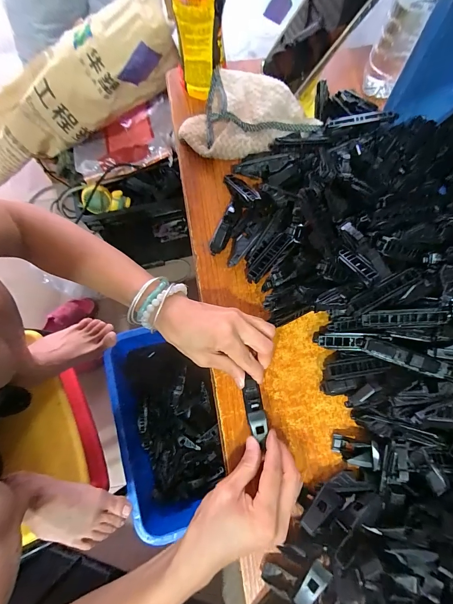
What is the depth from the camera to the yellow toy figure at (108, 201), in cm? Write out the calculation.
Opposite edges: (80, 200), (130, 200)
Physical size across the line of sight ≈ 12.6 cm
Size in the image = 130 - 80 = 50 px
Focal length ≈ 290 px
Distance from the camera = focal length · physical size / size in the image = 290 · 12.6 / 50 = 73.1 cm
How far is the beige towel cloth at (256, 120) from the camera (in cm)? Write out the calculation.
Opposite edges: (181, 125), (319, 125)
Physical size across the line of sight ≈ 18.4 cm
Size in the image = 319 - 181 = 138 px
Distance from the camera = focal length · physical size / size in the image = 290 · 18.4 / 138 = 38.7 cm
